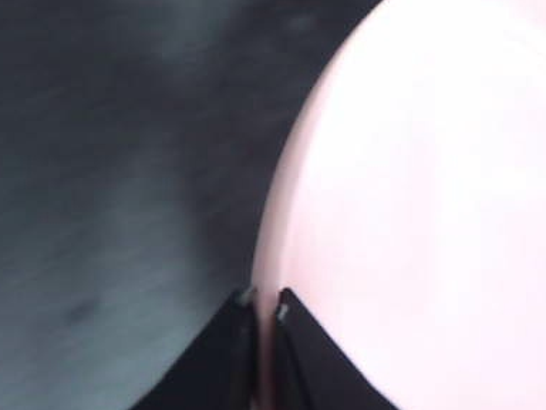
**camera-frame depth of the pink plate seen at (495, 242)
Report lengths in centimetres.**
18.6 cm

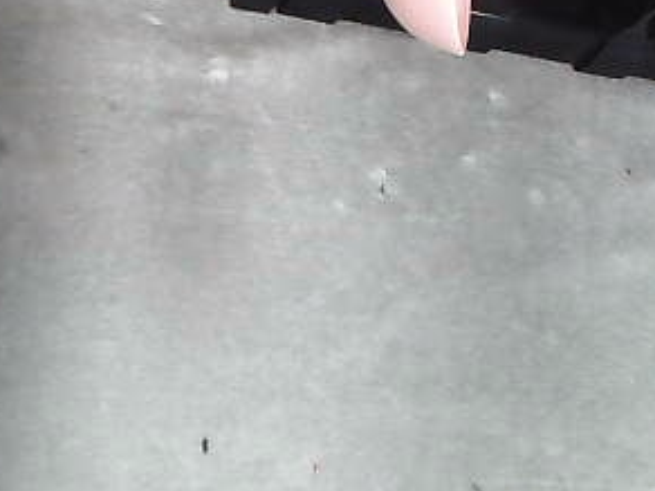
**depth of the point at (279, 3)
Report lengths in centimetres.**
38.8 cm

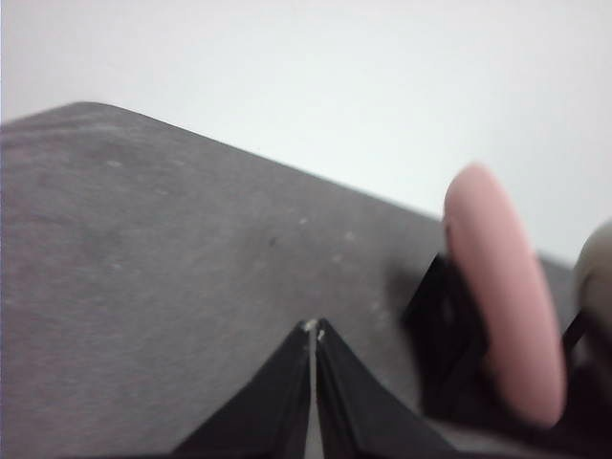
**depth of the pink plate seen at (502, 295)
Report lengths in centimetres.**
27.7 cm

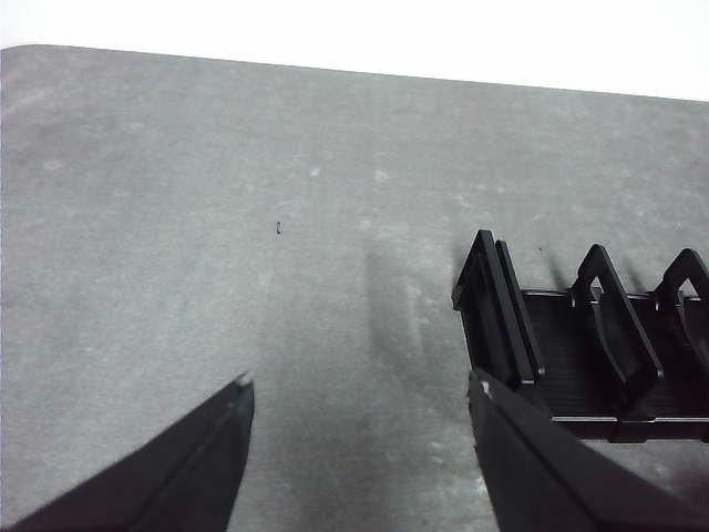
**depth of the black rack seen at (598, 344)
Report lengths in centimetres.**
36.4 cm

